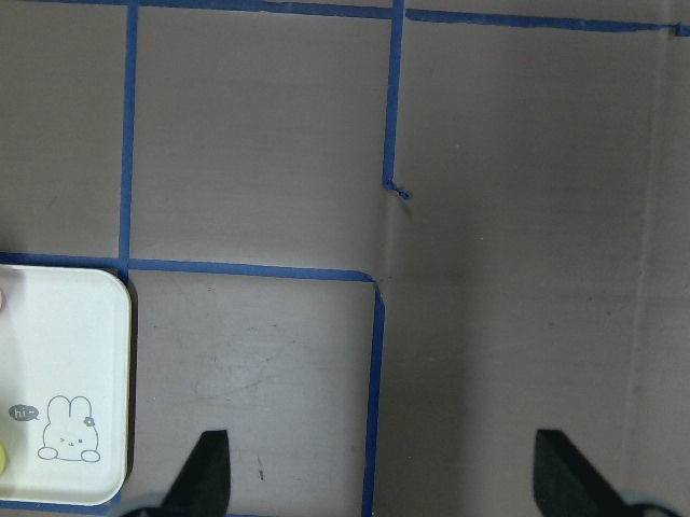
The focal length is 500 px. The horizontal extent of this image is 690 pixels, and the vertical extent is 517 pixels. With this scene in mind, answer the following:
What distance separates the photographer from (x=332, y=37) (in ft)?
1.493

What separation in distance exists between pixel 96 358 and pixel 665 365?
0.536m

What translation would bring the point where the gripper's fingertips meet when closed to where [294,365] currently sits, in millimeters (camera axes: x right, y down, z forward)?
(-62, 42, 311)

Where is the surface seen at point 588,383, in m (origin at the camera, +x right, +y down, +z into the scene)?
(0.226, 0.116, 0.470)

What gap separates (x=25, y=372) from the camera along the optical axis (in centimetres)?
47.2

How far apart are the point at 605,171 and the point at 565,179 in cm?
3.7

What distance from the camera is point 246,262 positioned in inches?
18.39

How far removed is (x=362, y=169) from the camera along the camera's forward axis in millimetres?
461

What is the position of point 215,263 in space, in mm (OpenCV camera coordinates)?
(-124, 2, 467)

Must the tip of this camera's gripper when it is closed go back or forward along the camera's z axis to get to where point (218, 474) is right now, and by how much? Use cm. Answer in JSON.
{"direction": "back", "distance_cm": 2.6}

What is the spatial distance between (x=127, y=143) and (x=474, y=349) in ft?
1.231

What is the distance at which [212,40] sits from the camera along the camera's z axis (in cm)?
45.6

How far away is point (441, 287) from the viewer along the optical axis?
1.531ft

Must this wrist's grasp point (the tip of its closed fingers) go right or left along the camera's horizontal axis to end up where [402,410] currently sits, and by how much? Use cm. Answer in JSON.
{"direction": "right", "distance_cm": 3.9}

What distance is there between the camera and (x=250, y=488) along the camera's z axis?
0.478 metres

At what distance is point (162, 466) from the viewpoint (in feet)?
1.567

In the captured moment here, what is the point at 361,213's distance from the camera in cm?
46.4

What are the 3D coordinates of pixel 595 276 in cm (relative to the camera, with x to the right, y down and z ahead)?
(23.1, 1.5, 46.5)

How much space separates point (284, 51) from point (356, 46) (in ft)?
0.216

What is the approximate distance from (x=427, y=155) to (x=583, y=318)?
211 millimetres

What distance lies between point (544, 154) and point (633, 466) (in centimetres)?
30.8

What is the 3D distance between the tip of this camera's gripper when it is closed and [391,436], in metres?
0.334
